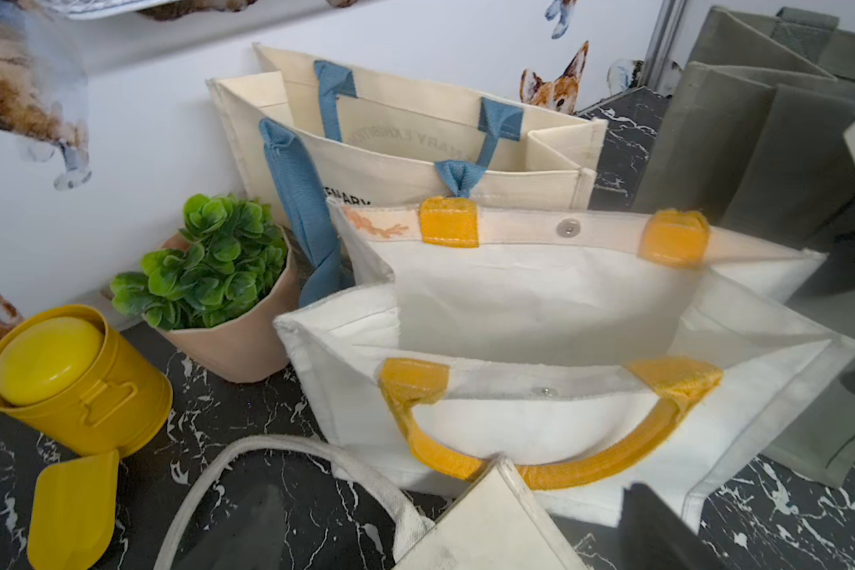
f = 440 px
Query: To drag the potted plant toward the centre of the photo, which way should it be pulled, right or left?
Result: right
Query: A stop to keep the potted plant from being shoved away by the gripper should go on which side of the potted plant, left or right, in the camera's view?
Result: left
